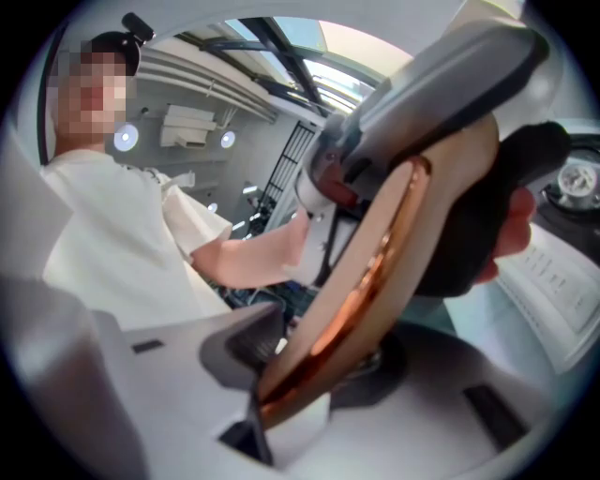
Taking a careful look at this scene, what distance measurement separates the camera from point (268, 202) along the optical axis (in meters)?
6.484

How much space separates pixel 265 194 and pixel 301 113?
3.779 metres

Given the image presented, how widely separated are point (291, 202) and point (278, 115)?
350.3cm

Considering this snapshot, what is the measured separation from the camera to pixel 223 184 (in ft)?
21.345

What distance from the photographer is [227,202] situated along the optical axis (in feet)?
23.038

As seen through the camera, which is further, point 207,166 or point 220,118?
point 207,166

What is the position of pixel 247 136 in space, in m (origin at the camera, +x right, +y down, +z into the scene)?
(-2.337, -4.302, 5.108)

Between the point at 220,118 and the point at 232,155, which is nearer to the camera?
the point at 220,118

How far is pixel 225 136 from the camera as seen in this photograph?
364.0 centimetres

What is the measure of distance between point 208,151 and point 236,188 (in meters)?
2.347

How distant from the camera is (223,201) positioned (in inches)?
275.41

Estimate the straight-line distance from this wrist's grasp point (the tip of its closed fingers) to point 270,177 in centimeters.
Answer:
637.9

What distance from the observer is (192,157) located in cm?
397.7

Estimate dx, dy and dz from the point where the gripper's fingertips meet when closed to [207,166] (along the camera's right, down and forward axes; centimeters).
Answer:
(-394.3, -297.7, 478.6)

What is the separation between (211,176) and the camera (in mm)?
5467

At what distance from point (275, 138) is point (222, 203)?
448.2 cm

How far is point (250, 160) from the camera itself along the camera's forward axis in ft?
18.501

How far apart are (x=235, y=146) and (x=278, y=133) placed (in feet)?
7.326

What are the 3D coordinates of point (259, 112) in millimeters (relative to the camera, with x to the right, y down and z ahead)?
(-1440, -4153, 3699)

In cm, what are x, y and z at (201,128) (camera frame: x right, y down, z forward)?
(-279.7, -297.3, 283.1)

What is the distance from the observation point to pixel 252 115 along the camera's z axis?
15.144 ft

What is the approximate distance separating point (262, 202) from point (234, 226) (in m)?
2.602
